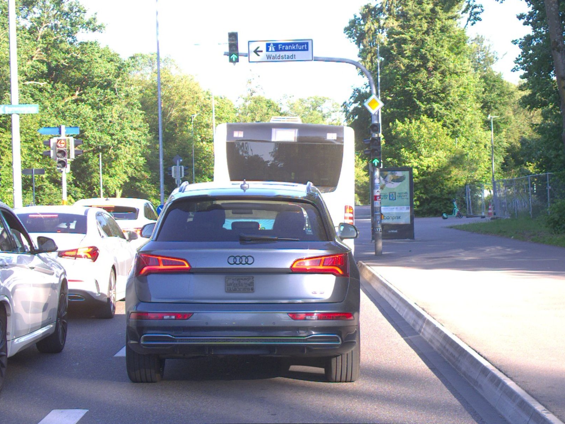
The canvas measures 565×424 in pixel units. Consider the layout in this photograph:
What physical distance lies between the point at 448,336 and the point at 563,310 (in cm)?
229

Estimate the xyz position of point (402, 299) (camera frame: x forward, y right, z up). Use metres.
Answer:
(17.30, 1.72, -1.25)

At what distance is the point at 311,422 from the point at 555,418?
172 cm

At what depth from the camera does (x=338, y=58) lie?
32218 mm

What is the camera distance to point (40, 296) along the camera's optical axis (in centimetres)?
1023

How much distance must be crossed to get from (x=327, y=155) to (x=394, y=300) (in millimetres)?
3941

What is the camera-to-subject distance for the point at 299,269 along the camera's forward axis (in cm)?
892

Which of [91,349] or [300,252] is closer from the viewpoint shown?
[300,252]

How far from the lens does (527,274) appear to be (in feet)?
65.7

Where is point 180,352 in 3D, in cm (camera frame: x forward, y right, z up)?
(884, -75, -102)

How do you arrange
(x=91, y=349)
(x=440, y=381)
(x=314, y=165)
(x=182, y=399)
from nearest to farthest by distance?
(x=182, y=399) < (x=440, y=381) < (x=91, y=349) < (x=314, y=165)

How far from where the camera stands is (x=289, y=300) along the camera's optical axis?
8.89 metres

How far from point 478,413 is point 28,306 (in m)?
3.70

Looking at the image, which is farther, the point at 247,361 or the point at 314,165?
the point at 314,165

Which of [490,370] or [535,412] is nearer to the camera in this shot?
[535,412]

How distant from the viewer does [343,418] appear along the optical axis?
831 centimetres

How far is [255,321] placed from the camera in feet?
28.8

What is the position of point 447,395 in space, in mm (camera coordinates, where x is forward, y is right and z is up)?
(9394, 1284, -1413)

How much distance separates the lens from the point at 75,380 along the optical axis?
10175 mm

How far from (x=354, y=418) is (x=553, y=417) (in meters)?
1.51

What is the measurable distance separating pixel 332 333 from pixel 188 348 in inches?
41.9

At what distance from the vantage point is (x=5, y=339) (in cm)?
910

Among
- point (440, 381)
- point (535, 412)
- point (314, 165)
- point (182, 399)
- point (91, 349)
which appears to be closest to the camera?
point (535, 412)
